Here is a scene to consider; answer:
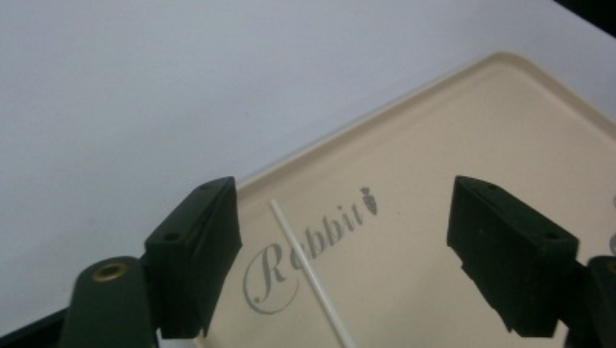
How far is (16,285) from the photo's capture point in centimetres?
15.5

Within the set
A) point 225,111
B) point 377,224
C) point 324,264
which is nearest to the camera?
point 324,264

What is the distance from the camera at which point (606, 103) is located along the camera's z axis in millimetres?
336

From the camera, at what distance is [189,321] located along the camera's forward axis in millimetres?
70

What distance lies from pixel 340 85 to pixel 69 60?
0.196 m

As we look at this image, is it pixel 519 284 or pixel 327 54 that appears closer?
pixel 519 284

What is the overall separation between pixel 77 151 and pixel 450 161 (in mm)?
248

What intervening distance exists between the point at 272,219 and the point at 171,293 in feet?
0.413

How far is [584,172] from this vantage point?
26.9cm

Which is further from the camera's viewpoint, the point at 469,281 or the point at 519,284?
the point at 469,281

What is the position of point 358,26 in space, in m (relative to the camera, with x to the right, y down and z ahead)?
(0.050, -0.144, 0.326)

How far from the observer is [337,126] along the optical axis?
24.8cm

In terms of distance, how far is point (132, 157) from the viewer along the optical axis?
0.202 m

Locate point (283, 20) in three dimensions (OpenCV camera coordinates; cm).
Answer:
(-2.3, -14.1, 30.7)

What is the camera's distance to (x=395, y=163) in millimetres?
236

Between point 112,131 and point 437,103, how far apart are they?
9.59 inches

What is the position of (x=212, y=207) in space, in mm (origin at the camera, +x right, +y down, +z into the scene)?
(-24, 8, 83)

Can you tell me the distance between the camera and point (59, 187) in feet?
0.602

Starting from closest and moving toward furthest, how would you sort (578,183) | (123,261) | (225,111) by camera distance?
(123,261), (225,111), (578,183)

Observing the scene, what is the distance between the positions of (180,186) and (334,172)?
96 millimetres

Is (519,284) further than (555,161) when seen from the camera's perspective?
No

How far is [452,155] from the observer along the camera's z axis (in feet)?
0.825

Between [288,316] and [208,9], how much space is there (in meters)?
0.262
